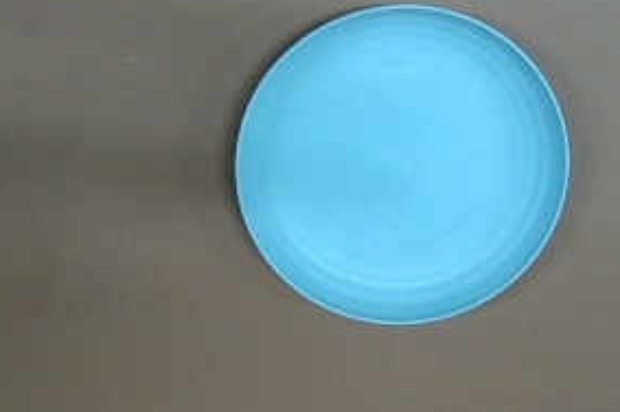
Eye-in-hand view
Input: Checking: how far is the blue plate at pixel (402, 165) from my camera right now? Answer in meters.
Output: Depth: 0.530 m.
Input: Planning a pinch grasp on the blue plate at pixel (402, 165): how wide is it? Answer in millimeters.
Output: I'd estimate 203 mm.
